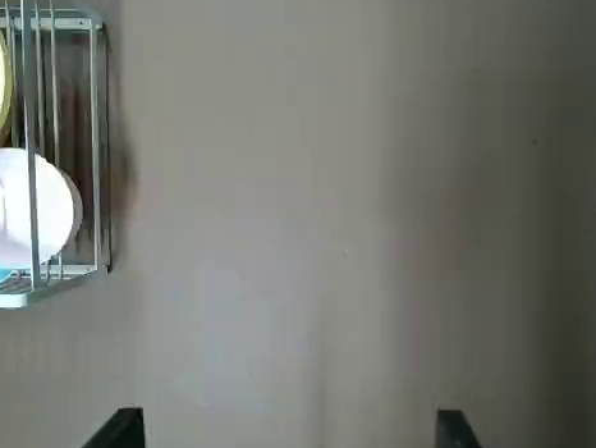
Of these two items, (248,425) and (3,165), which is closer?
(3,165)

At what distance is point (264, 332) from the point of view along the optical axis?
2.037 feet

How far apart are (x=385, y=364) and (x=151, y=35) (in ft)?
1.614

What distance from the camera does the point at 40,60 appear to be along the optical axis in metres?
0.612

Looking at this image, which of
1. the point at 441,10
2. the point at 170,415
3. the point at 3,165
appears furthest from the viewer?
the point at 170,415

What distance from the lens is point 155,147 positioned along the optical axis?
618 millimetres

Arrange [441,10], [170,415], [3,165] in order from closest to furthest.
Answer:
[3,165]
[441,10]
[170,415]

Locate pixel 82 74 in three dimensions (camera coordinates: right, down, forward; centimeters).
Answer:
(-25.9, -17.8, 61.8)

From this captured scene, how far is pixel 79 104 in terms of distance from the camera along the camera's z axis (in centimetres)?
62.0

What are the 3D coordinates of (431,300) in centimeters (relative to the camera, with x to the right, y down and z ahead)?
(16.6, 9.5, 60.6)

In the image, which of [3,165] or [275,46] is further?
[275,46]

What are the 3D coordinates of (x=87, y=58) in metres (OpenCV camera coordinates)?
(-0.252, -0.198, 0.617)

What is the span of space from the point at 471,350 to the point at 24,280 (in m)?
0.536

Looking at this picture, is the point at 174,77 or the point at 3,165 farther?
the point at 174,77

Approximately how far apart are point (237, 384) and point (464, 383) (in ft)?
0.951

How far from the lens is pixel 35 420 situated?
2.114 feet

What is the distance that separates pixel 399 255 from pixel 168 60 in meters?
0.364

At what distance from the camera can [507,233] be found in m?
0.597

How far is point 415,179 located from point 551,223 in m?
0.177

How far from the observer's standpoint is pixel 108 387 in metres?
0.636

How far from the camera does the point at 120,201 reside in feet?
2.047

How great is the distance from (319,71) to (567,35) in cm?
29.5

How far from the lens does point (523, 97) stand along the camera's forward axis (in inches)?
23.19
